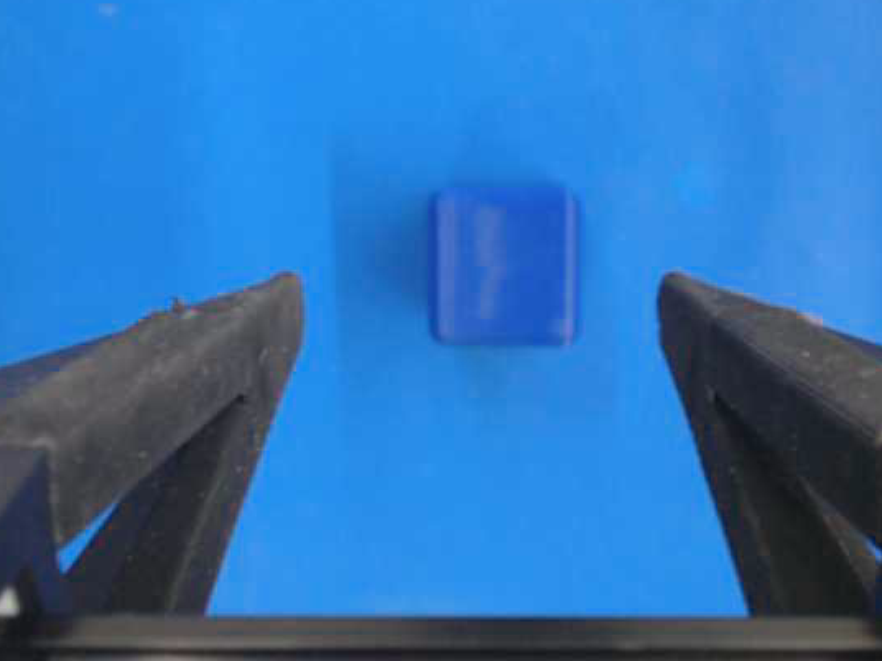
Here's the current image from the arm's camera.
How far off is the small dark-blue cube from whoever took this picture? About 26.2cm
Is the small dark-blue cube small enough across to fit a 8.4cm opening? True or false? True
